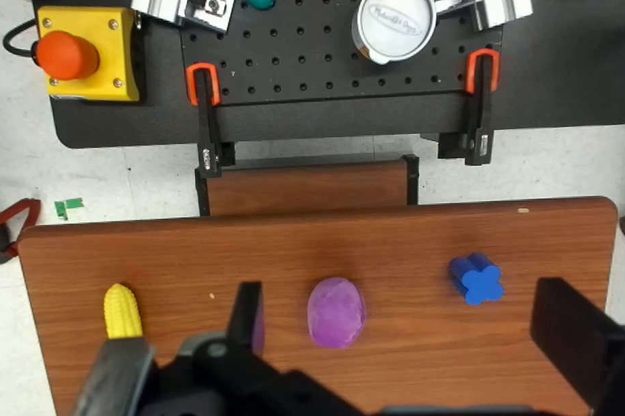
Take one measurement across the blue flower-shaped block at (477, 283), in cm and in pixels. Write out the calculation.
Physical span ≈ 4.8 cm
Edges: (471, 254), (481, 302)
Apparent span = √((481 - 471)² + (302 - 254)²) = 49 px
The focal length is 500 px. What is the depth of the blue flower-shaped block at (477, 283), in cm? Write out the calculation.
Distance from the camera = focal length · physical span / apparent span = 500 · 4.8 / 49 = 49.0 cm
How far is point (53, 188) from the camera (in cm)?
119.9
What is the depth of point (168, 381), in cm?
11.0
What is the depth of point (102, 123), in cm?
47.3
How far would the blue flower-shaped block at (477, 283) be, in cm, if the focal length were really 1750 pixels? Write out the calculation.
Distance from the camera = focal length · physical span / apparent span = 1750 · 4.8 / 49 = 171.4 cm
